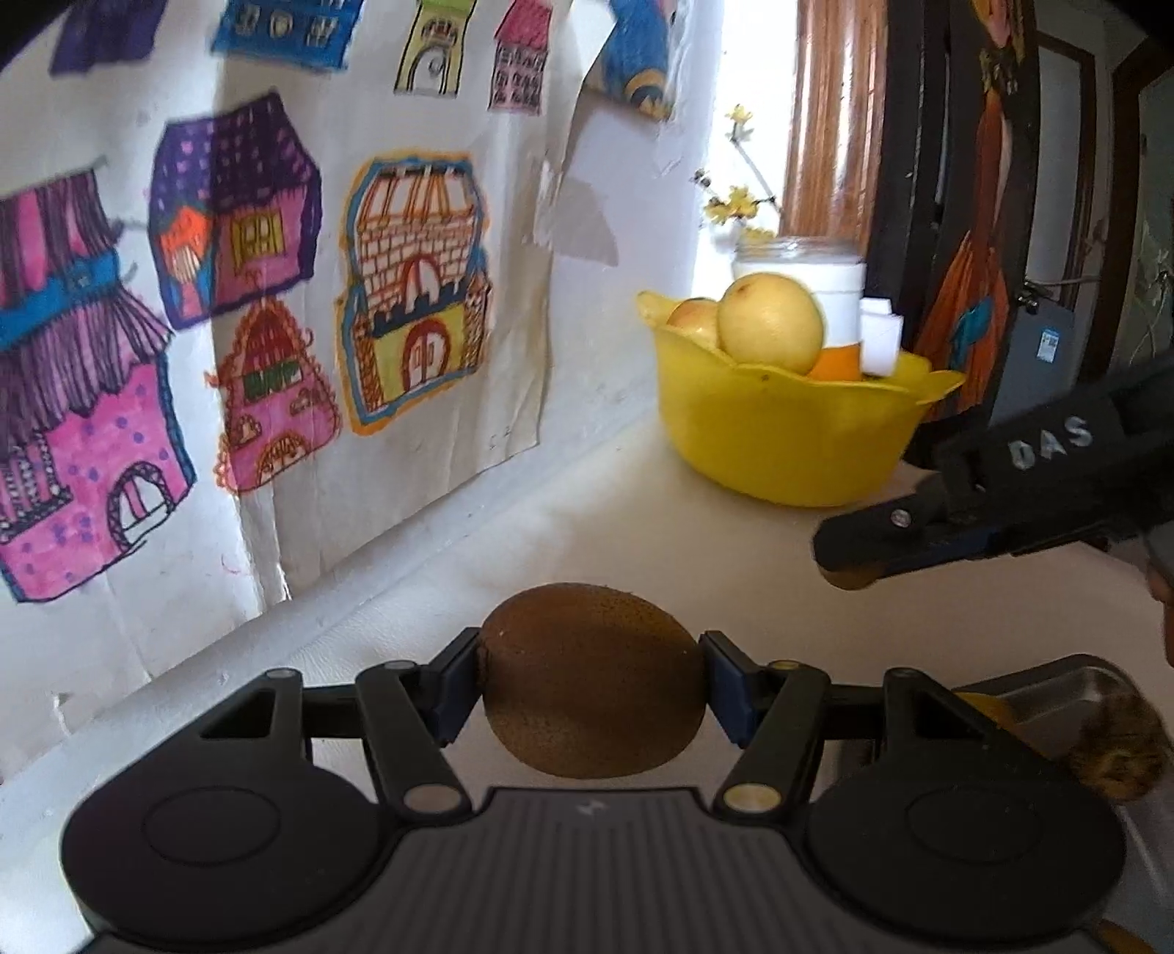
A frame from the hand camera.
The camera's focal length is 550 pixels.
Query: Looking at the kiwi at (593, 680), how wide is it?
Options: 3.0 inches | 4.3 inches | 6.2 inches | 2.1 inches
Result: 2.1 inches
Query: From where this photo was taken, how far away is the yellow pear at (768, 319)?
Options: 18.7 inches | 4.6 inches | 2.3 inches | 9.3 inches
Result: 9.3 inches
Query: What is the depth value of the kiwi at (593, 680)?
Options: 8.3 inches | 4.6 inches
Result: 4.6 inches
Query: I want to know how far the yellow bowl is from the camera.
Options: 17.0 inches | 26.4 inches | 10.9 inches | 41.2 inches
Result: 10.9 inches
